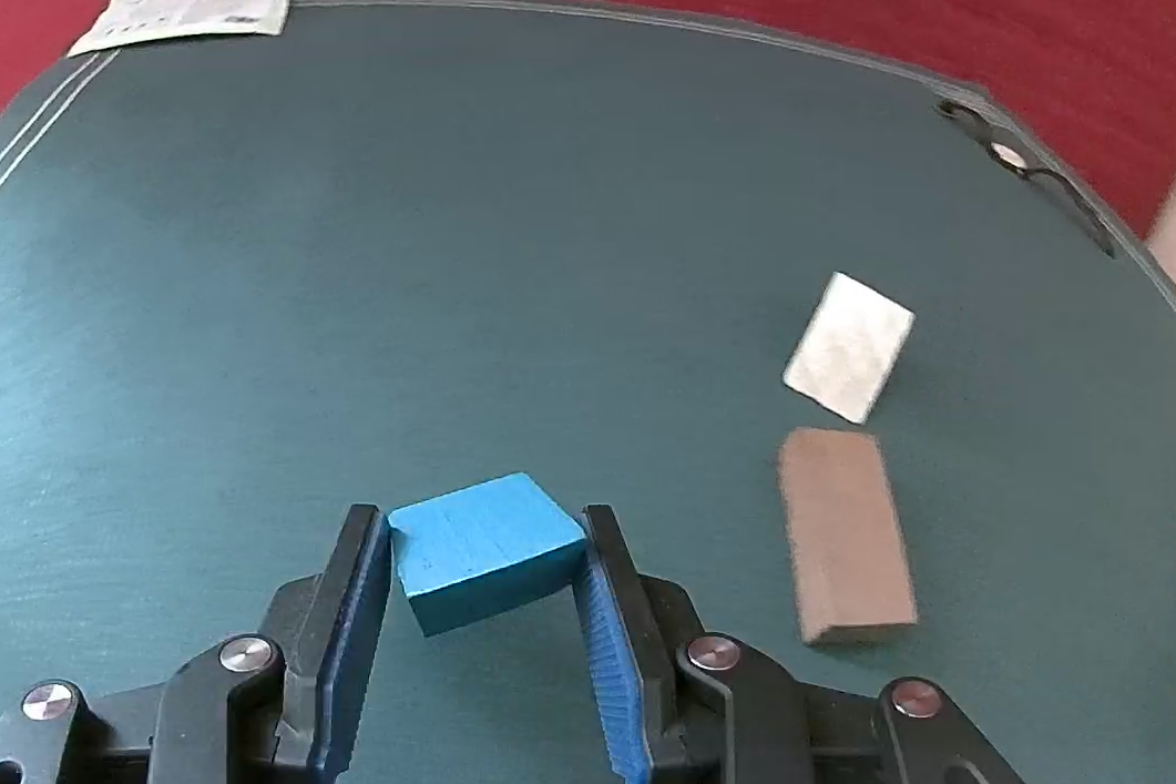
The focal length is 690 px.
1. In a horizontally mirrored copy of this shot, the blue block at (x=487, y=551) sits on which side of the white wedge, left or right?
Right.
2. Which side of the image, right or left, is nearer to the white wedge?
Right.
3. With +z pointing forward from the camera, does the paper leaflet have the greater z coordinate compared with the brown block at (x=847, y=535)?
Yes.
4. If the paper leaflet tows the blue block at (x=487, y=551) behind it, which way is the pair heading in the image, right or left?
Left.
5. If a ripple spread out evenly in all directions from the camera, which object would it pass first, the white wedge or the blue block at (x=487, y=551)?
The blue block.
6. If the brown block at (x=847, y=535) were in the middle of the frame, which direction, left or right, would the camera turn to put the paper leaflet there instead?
Left.
